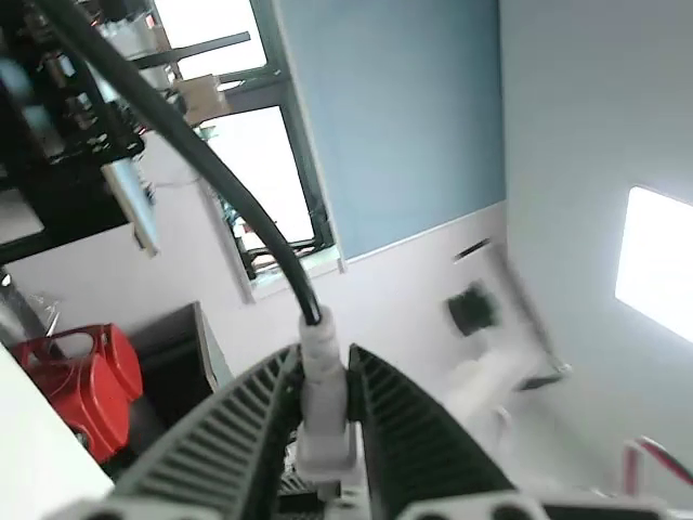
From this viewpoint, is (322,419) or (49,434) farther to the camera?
(49,434)

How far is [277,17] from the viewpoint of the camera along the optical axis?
1.80 m

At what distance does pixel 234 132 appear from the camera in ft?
6.74

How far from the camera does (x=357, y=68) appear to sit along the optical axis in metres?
1.98

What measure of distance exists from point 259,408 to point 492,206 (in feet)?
8.43

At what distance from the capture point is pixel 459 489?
80 mm

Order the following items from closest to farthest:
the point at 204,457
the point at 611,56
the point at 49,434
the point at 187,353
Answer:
the point at 204,457 < the point at 49,434 < the point at 611,56 < the point at 187,353

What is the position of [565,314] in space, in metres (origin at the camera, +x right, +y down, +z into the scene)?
(1.035, 0.250, 2.318)

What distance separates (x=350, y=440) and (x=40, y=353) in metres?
2.01

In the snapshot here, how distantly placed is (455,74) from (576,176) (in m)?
0.68

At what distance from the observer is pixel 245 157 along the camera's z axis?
2.11 m

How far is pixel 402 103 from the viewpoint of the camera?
2091 millimetres

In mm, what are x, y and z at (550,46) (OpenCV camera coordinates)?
(760, -804, 1830)

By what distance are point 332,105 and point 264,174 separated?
16.96 inches

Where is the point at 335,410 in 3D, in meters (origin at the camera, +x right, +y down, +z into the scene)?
(-0.003, 0.035, 0.114)

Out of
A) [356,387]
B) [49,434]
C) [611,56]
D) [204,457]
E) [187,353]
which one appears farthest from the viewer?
[187,353]

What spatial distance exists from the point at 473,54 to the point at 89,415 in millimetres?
1993

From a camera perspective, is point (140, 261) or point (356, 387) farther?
point (140, 261)

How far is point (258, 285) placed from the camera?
2246 mm

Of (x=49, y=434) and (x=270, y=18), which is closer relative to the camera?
(x=49, y=434)

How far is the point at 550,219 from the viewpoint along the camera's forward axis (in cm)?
216.6

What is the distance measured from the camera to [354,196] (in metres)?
2.18

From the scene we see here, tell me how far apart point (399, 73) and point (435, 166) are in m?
0.46
